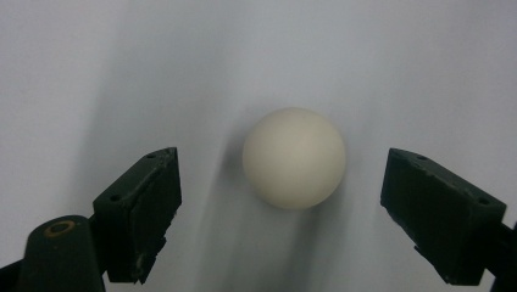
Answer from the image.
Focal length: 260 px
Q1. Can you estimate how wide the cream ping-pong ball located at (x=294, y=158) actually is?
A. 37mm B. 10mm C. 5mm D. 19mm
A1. A

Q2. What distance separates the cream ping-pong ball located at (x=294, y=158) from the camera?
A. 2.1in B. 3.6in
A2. B

